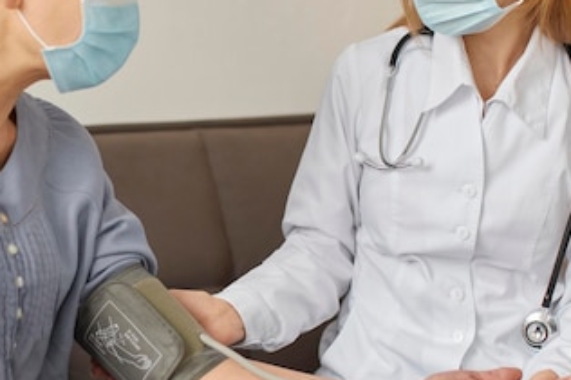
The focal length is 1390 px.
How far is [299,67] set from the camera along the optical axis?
2894 millimetres

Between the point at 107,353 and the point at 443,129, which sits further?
the point at 443,129

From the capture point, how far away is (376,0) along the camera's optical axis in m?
3.00

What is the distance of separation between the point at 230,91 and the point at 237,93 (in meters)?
0.02

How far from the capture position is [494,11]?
195cm

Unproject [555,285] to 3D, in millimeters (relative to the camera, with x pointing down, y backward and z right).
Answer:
(131, -1958, 373)

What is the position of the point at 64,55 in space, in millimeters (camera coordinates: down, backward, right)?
(-149, -1529, -245)

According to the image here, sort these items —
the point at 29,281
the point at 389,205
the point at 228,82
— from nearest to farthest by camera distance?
1. the point at 29,281
2. the point at 389,205
3. the point at 228,82

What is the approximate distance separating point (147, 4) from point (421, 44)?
78cm

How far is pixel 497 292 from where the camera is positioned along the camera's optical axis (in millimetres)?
1930

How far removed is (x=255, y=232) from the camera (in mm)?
2460

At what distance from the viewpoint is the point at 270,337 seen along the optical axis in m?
1.89

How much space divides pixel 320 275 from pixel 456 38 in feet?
1.29

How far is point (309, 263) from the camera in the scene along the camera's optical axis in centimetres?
198

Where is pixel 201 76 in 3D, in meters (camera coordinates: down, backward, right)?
(-0.22, -2.74, -0.17)

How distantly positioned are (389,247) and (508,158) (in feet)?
0.67

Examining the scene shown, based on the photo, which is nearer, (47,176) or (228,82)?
(47,176)

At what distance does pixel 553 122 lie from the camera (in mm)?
1969

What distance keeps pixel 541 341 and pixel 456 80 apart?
0.38 metres

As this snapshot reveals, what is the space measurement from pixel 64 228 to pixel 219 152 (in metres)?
0.88

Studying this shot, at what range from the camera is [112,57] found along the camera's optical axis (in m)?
1.59

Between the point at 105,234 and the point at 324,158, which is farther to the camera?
the point at 324,158

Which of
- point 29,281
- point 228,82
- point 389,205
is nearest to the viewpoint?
point 29,281
